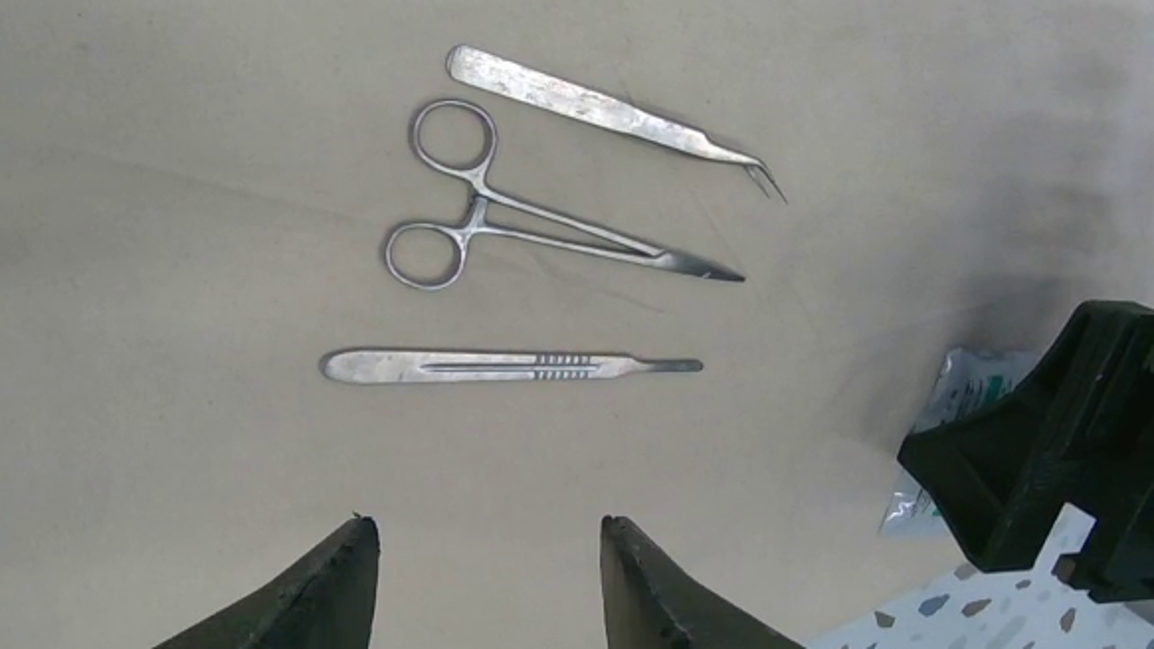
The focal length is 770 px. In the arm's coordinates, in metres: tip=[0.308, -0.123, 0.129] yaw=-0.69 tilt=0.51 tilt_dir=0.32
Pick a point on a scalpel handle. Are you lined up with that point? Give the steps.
Scalpel handle: at (511, 367)
Where the gripper would land: (402, 339)
Error right in the picture: about 0.036 m
Error up in the picture: about -0.013 m
Picture right, in the arm's axes = (cos(yaw), sin(yaw)) = (cos(-0.69), sin(-0.69)) = (0.771, -0.637)
Picture up, in the arm's axes = (-sin(yaw), cos(yaw)) = (0.637, 0.771)
Move = error right * picture right + error up * picture up = 0.036 * (0.771, -0.637) + (-0.013) * (0.637, 0.771) = (0.019, -0.033) m
Goal = tip + move = (0.308, -0.123) + (0.019, -0.033) = (0.327, -0.156) m
Distance to move = sqrt(0.019^2 + (-0.033)^2) = 0.038 m
Lined up (within 0.02 m)? 0.038 >= 0.02, so no
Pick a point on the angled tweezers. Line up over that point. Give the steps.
Angled tweezers: at (600, 111)
Where the gripper would land: (402, 339)
Error right in the picture: about 0.065 m
Error up in the picture: about 0.069 m
Picture right, in the arm's axes = (cos(yaw), sin(yaw)) = (cos(-0.69), sin(-0.69)) = (0.771, -0.637)
Picture up, in the arm's axes = (-sin(yaw), cos(yaw)) = (0.637, 0.771)
Move = error right * picture right + error up * picture up = 0.065 * (0.771, -0.637) + 0.069 * (0.637, 0.771) = (0.094, 0.012) m
Goal = tip + move = (0.308, -0.123) + (0.094, 0.012) = (0.402, -0.111) m
Distance to move = sqrt(0.094^2 + 0.012^2) = 0.095 m
Lined up to begin with (within 0.02 m)? 0.095 >= 0.02, so no
